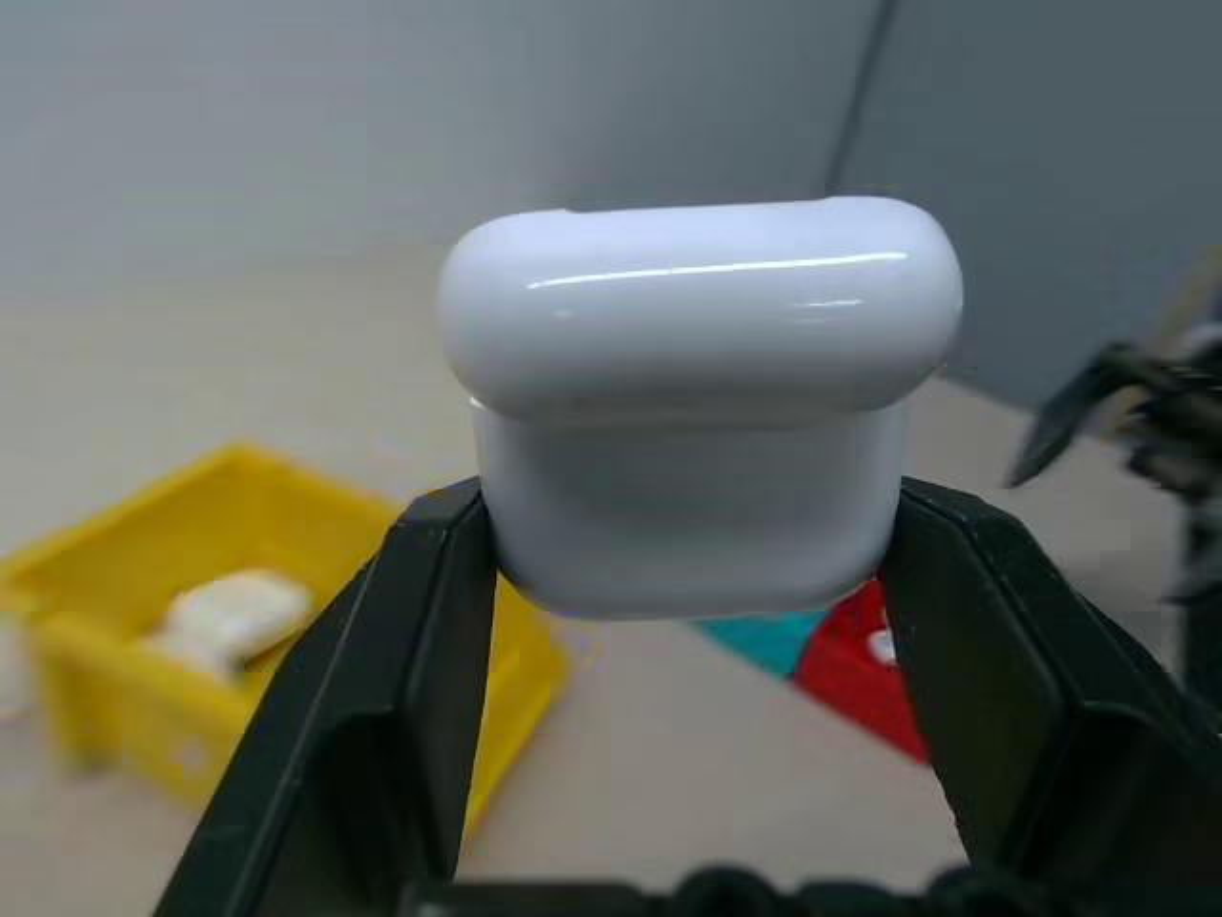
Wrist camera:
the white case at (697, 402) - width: 1.8 inches.
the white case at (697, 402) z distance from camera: 2.8 inches.
